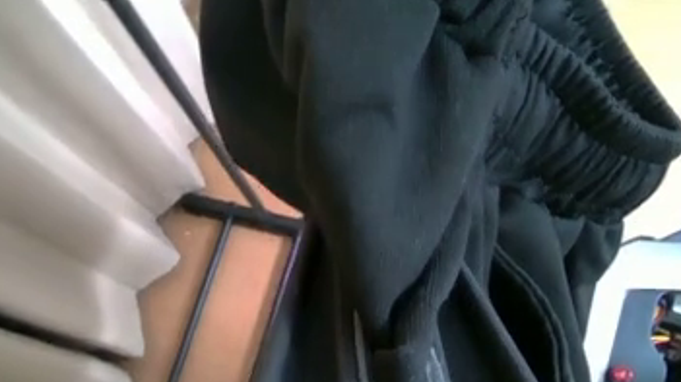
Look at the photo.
- Let me check the distance from the point at (x=80, y=10) to the point at (x=26, y=45). In m, please. Answer in JSON.
- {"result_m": 0.19}
- How far away from the viewer does the point at (x=212, y=218) sit, in m? Answer in JSON.
- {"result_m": 1.38}
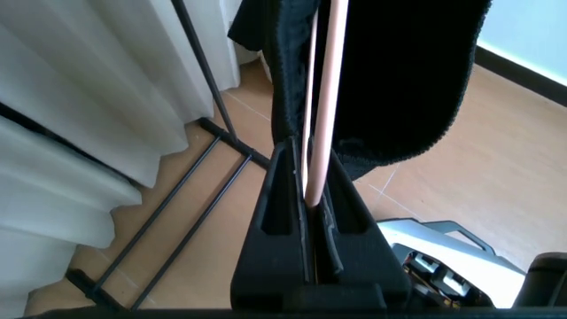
- Let me check the distance from the point at (x=140, y=255) to the point at (x=220, y=158). In m, please. Answer in JSON.
- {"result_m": 0.48}
- How far away from the viewer does the point at (x=205, y=145) sit, in m? Answer in JSON.
- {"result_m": 1.23}
